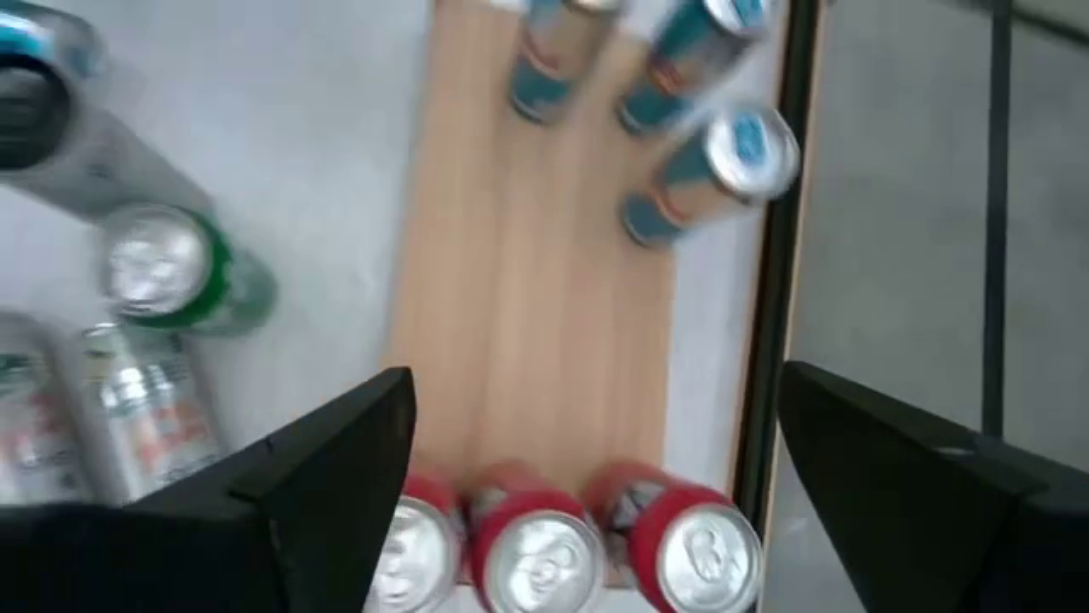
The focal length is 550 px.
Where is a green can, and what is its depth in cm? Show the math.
Location: (182, 281)
Edge pixels: (181, 329), (193, 212)
Size in the image = sqrt((193 - 181)^2 + (329 - 212)^2) = 118 px
Actual size: about 5.9 cm
Depth = focal length * actual size / size in the image = 550 * 5.9 / 118 = 27.5 cm
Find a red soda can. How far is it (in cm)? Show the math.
Location: (535, 542)
Edge pixels: (470, 537), (599, 537)
Size in the image = 599 - 470 = 129 px
Actual size: about 6.0 cm
Depth = focal length * actual size / size in the image = 550 * 6.0 / 129 = 25.6 cm
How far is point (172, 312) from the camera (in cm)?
26.8
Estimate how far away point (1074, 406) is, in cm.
149.7
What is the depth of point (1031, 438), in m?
1.46
